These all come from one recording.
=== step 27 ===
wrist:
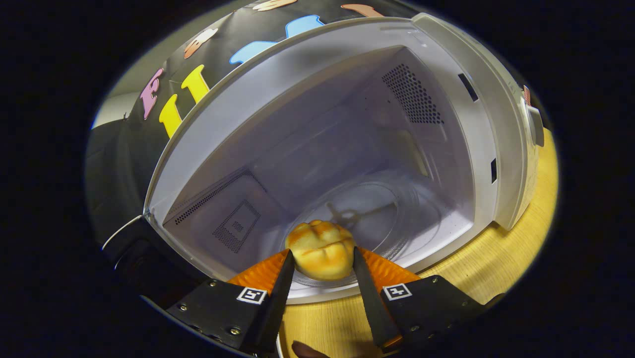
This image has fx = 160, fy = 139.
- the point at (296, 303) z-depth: 15.7 centimeters.
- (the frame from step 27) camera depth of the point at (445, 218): 13.1 centimeters.
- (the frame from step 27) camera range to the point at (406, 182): 21.8 centimeters.
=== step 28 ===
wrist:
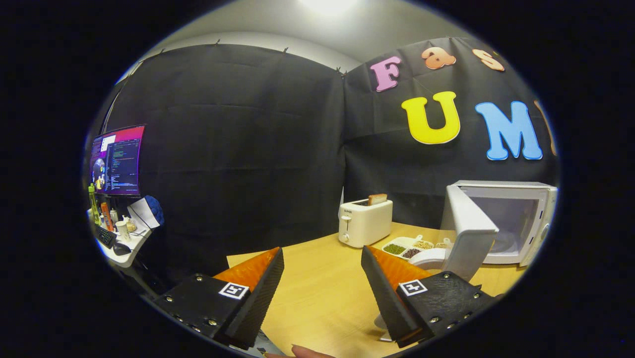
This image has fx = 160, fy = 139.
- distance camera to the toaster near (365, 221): 47.9 centimeters.
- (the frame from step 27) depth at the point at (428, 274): 12.2 centimeters.
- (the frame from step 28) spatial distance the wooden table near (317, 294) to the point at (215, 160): 66.4 centimeters.
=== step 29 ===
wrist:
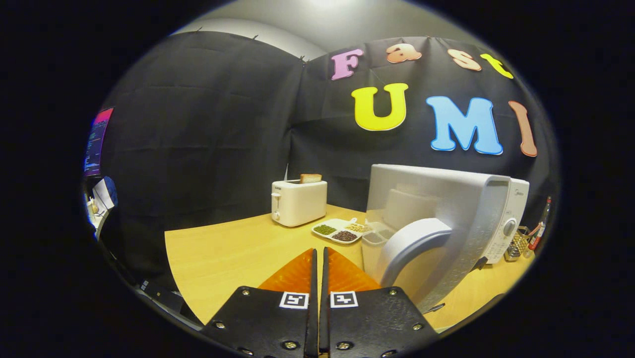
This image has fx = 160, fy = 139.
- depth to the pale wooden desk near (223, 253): 30.7 centimeters.
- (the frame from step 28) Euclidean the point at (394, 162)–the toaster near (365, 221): 44.9 centimeters.
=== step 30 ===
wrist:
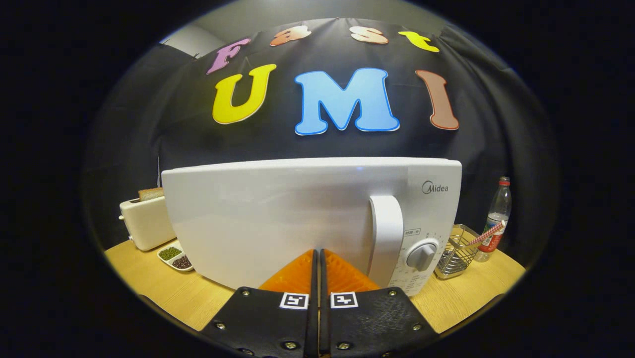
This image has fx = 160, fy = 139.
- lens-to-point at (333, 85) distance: 43.1 centimeters.
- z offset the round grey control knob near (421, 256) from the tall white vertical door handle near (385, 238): 2.5 centimeters.
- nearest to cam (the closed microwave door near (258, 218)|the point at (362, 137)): The closed microwave door near (258, 218).
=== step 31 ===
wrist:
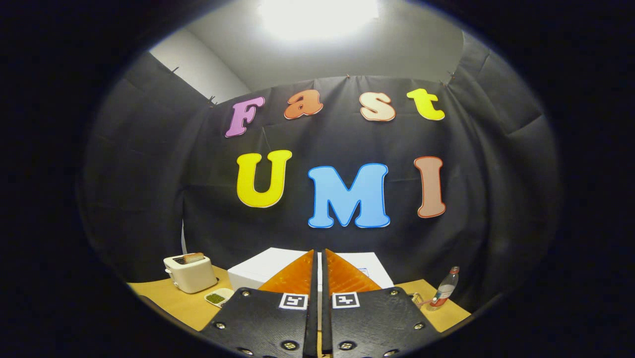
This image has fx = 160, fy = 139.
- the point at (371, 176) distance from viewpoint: 61.4 centimeters.
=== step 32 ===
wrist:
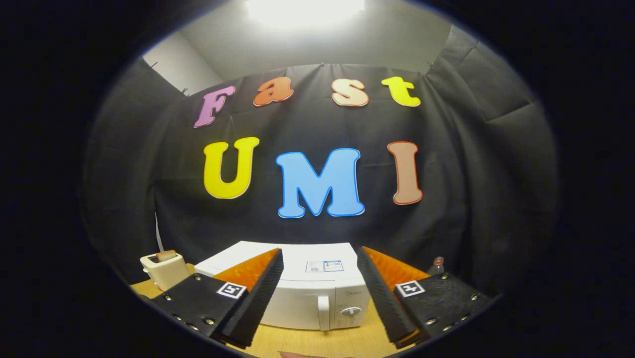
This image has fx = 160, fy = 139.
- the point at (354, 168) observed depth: 59.2 centimeters.
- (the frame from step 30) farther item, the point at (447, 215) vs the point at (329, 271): The point at (447, 215).
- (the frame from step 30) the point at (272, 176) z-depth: 13.0 centimeters.
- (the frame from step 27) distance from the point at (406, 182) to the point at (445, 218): 9.7 centimeters.
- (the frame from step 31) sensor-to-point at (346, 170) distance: 64.0 centimeters.
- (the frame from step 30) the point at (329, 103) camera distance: 44.2 centimeters.
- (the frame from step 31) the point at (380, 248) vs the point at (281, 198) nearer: The point at (380, 248).
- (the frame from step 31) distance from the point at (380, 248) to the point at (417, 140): 55.6 centimeters.
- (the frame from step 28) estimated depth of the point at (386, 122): 77.3 centimeters.
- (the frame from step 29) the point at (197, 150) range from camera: 55.9 centimeters.
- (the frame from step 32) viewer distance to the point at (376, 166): 59.2 centimeters.
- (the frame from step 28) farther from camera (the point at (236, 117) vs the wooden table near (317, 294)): The point at (236, 117).
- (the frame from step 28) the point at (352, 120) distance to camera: 97.2 centimeters.
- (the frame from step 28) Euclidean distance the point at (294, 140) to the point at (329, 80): 59.7 centimeters.
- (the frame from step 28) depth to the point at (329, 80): 89.3 centimeters.
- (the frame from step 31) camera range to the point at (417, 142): 61.3 centimeters.
